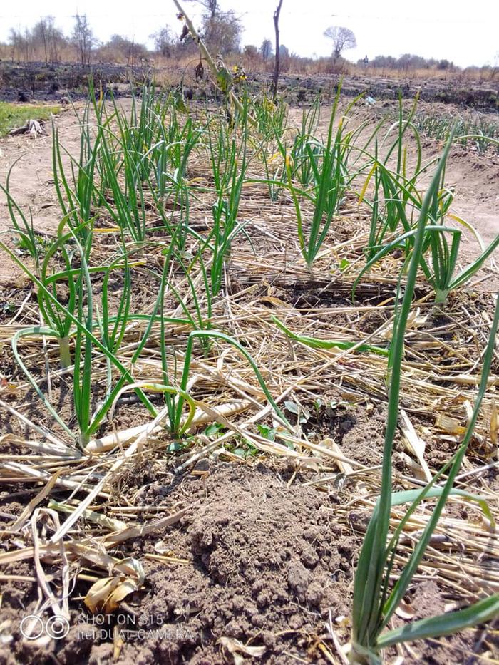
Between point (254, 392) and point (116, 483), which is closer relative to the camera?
point (116, 483)

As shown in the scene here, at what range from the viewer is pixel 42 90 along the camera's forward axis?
1014 cm

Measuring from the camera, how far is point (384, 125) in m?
6.11

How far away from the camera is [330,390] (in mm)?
1169

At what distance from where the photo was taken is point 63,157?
361 cm

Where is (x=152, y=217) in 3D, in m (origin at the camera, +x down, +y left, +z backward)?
(-0.58, 0.49, -2.25)

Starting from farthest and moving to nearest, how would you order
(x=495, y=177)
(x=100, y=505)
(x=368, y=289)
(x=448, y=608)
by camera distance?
(x=495, y=177)
(x=368, y=289)
(x=100, y=505)
(x=448, y=608)

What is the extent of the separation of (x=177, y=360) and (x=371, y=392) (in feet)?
1.72

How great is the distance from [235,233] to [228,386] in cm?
63

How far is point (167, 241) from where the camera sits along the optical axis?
1.96 m

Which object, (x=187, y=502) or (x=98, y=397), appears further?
(x=98, y=397)

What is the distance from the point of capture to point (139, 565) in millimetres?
713

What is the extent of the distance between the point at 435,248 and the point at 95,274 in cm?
122

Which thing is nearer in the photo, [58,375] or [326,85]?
[58,375]

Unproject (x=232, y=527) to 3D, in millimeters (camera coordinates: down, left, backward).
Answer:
(327, 28, -743)

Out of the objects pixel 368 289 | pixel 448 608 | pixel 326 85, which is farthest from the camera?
pixel 326 85

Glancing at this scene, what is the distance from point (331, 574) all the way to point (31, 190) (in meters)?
2.64

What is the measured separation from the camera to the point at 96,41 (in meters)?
21.5

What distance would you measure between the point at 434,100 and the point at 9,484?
13.6 meters

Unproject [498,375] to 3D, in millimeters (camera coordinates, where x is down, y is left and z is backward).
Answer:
(119, -683, -1216)

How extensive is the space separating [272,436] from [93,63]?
82.3 ft

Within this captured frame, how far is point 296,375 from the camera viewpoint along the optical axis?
1221 mm

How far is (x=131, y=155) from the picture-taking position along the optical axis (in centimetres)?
187
